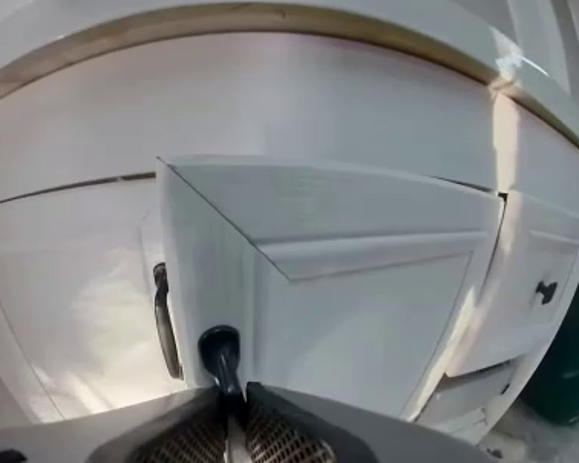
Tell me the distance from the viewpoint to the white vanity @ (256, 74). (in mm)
~133 mm

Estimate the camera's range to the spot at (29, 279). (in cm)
~12.8 cm

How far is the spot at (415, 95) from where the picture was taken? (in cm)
~15.3 cm

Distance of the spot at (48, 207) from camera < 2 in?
no

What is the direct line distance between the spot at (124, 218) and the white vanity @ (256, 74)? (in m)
~0.130 m

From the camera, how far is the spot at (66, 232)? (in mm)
~130 mm

